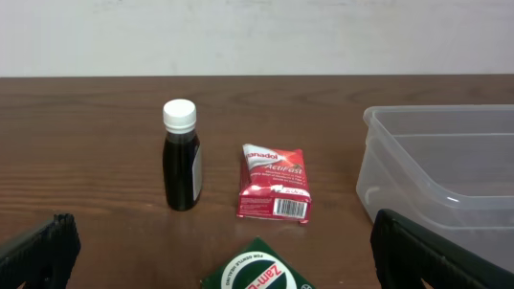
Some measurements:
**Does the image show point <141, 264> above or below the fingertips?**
Below.

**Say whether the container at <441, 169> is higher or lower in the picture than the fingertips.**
Higher.

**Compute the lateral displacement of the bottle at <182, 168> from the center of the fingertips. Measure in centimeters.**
Left: 3.3 centimeters.

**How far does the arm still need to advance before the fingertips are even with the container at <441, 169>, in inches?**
8.0 inches.

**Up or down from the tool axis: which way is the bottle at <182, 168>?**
Down.

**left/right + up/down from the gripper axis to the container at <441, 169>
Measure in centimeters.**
Right: 24.2 centimeters and down: 12.4 centimeters.

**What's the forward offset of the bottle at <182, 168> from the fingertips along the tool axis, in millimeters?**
171 millimeters.

